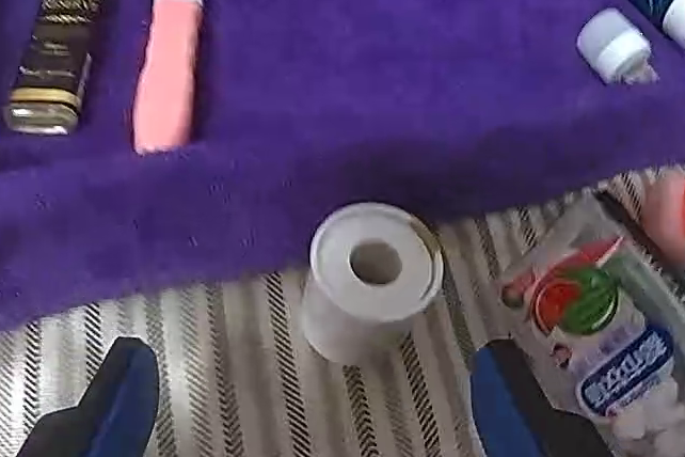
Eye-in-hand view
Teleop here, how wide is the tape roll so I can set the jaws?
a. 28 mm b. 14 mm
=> a.
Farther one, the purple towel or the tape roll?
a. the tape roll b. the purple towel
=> b.
